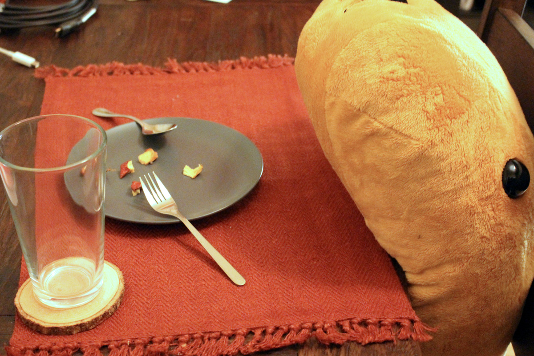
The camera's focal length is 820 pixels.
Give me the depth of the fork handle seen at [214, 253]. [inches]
around 31.7in
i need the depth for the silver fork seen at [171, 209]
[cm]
around 84.4cm
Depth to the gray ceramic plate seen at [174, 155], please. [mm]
around 946mm
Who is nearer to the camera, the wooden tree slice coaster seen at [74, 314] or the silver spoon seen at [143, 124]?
the wooden tree slice coaster
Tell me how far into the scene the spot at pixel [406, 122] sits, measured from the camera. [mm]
around 727mm
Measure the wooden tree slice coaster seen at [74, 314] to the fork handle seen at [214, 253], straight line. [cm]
around 14.9cm
